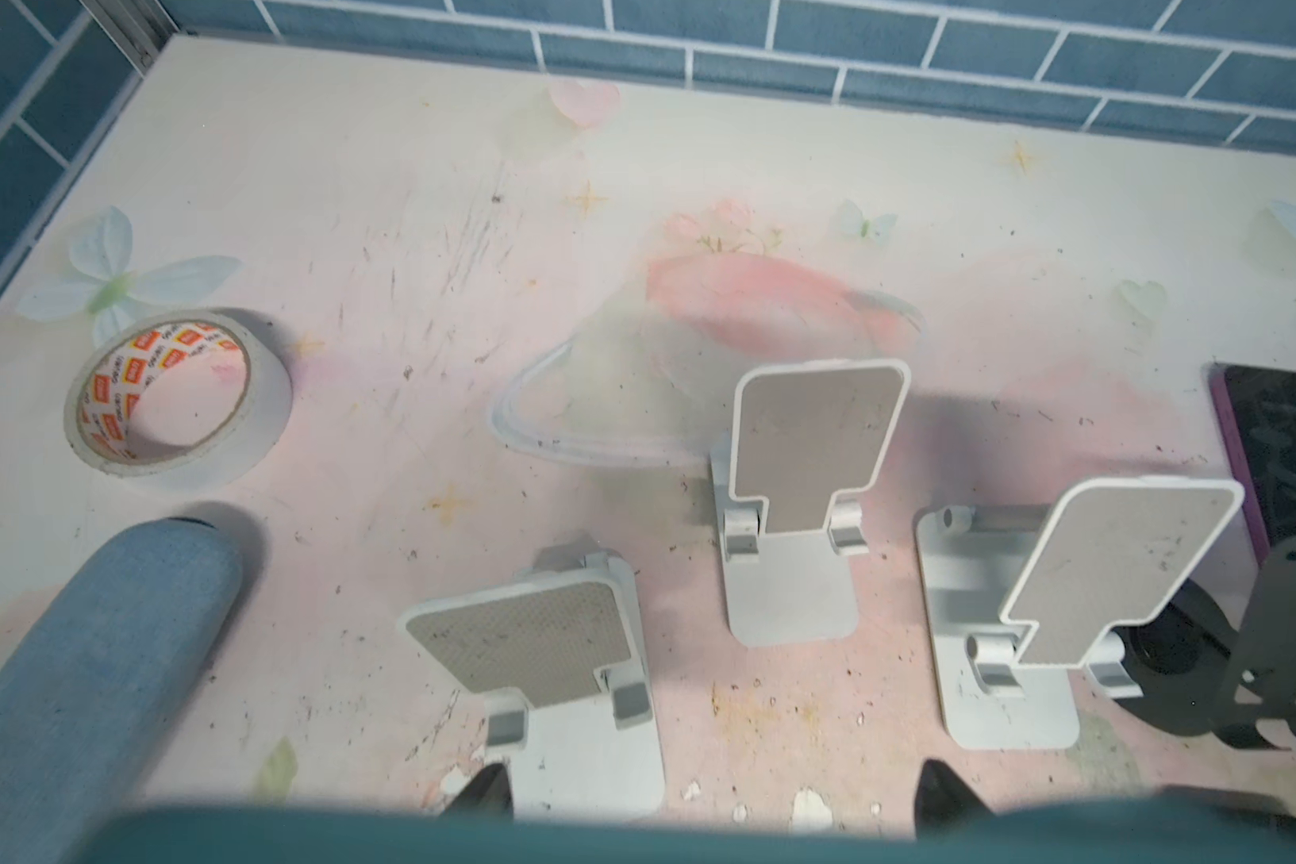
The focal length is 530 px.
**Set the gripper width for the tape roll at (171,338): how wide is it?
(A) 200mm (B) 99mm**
(B)

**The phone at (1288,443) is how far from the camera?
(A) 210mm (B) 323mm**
(B)

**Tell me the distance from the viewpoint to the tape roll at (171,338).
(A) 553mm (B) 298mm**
(B)

